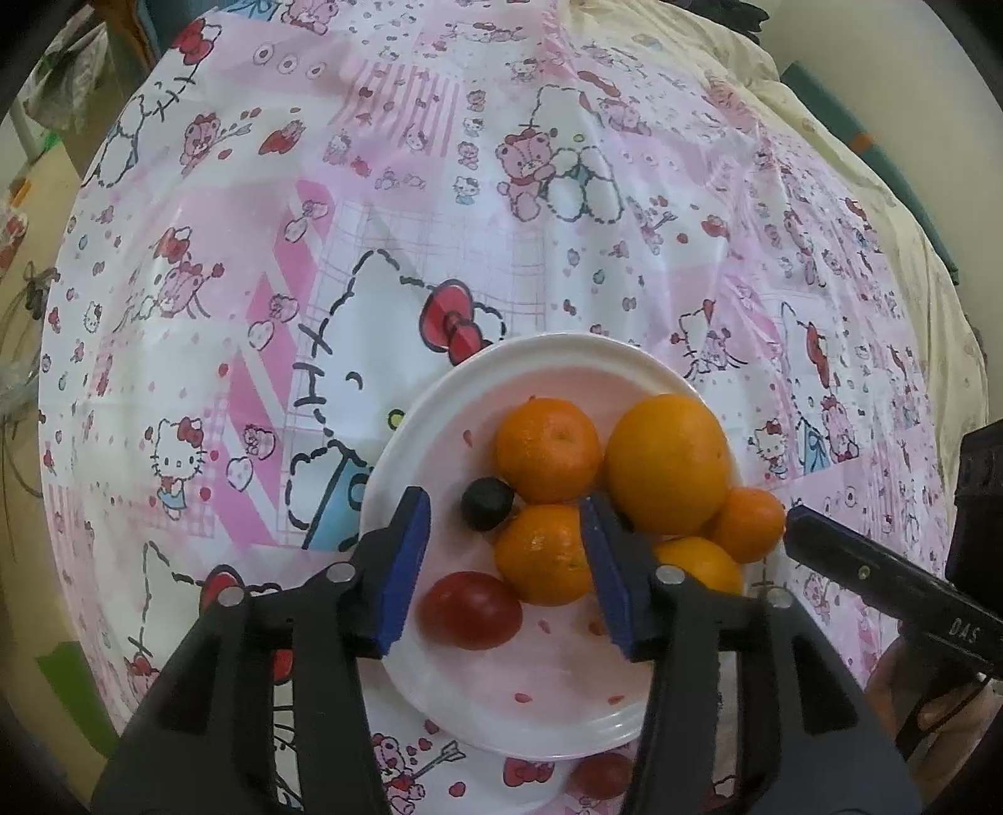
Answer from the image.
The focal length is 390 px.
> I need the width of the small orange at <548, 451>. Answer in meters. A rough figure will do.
0.04
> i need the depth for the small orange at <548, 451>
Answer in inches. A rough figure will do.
6
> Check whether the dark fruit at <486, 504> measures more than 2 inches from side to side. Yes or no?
No.
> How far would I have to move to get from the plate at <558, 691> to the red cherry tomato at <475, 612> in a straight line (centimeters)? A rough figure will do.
7
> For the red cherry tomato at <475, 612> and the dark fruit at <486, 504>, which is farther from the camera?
dark fruit
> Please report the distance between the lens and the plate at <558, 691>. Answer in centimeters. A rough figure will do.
14
